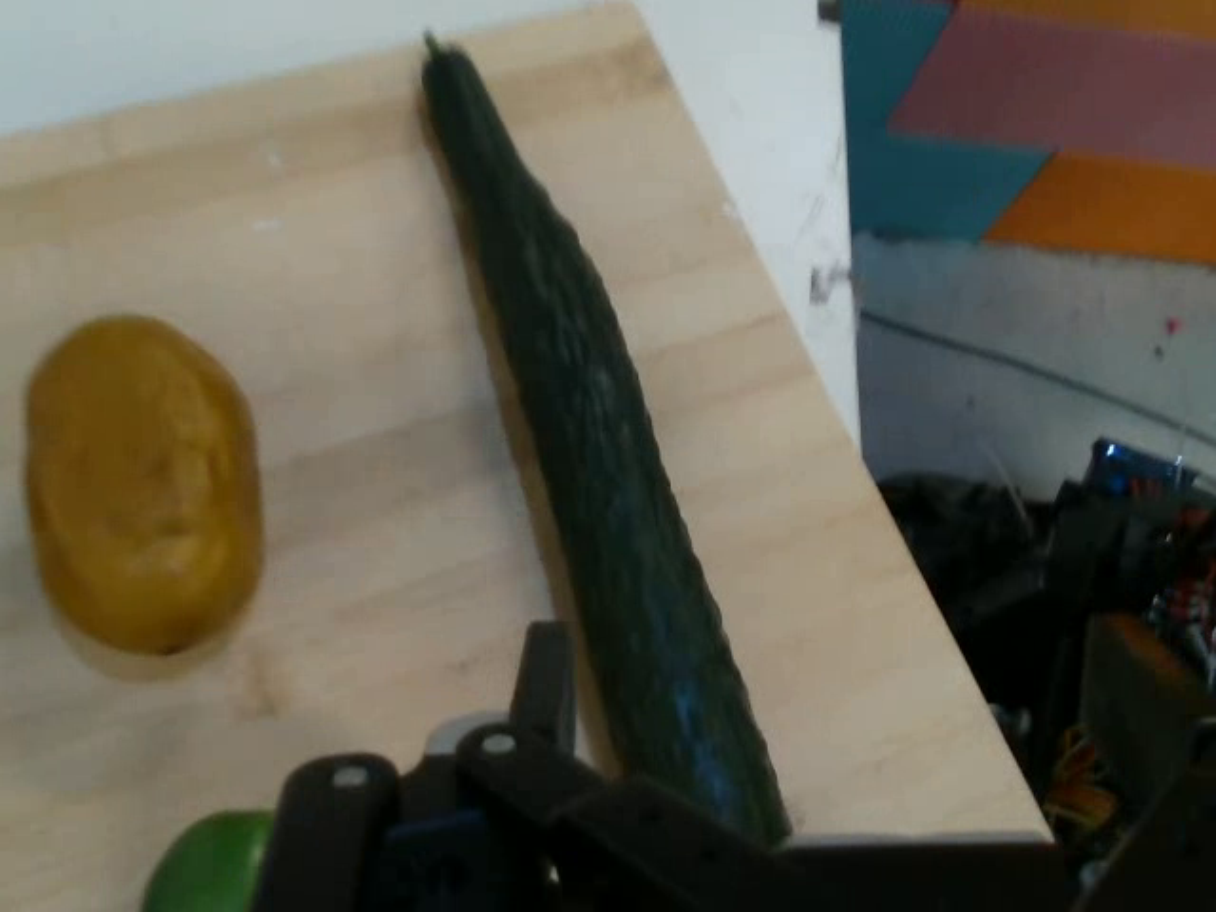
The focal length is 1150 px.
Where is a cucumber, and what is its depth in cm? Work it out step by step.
Pixel: (608, 515)
Edge pixels: (539, 461), (652, 422)
Apparent size = sqrt((652 - 539)^2 + (461 - 422)^2) = 120 px
Physical size: about 3.5 cm
Depth = focal length * physical size / apparent size = 1150 * 3.5 / 120 = 33.5 cm
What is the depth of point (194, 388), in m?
0.298
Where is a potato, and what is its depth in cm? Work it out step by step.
Pixel: (143, 487)
Edge pixels: (131, 317), (154, 654)
Apparent size = sqrt((154 - 131)^2 + (654 - 317)^2) = 338 px
Physical size: about 8.9 cm
Depth = focal length * physical size / apparent size = 1150 * 8.9 / 338 = 30.3 cm
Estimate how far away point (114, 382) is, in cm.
29.2
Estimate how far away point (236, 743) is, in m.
0.316
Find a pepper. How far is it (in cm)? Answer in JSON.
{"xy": [200, 867], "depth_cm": 25.4}
